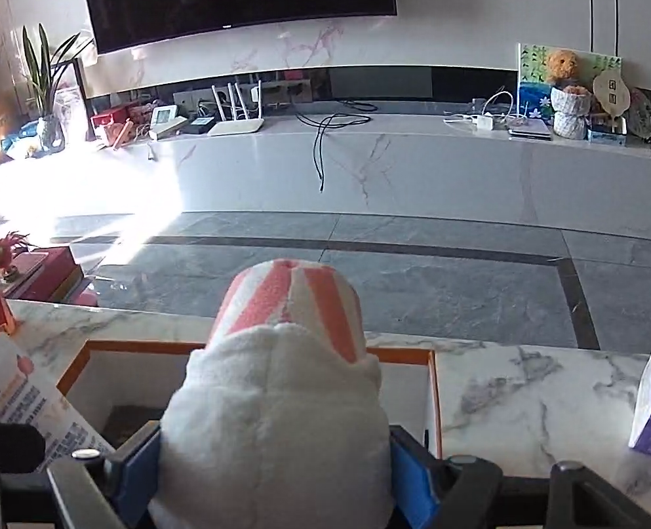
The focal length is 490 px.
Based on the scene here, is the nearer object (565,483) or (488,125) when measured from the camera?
(565,483)

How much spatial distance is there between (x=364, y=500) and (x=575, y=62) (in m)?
2.057

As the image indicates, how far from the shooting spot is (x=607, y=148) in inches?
69.48

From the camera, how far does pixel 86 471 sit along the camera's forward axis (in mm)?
81

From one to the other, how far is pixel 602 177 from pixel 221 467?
6.937ft

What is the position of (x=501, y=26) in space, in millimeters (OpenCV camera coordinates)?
(680, -932, 1634)

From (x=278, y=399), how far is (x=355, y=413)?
0.065 ft

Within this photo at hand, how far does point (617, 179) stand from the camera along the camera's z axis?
1.793 meters

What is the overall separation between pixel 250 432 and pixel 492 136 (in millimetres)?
1858

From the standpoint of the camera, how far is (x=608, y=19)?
61.84 inches

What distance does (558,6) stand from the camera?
5.180ft

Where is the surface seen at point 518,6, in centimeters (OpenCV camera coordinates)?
(75.2, -101.9, 159.7)

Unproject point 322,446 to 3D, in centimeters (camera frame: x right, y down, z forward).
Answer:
(0.0, 4.2, 10.8)

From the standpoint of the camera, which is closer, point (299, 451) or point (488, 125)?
point (299, 451)

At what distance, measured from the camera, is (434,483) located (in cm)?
9.2

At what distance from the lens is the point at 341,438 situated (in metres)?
0.110

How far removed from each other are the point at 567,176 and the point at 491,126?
0.388 meters

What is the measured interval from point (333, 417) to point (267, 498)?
2.5 cm

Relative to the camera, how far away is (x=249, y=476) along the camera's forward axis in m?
0.102

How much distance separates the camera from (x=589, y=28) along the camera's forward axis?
1.603 metres
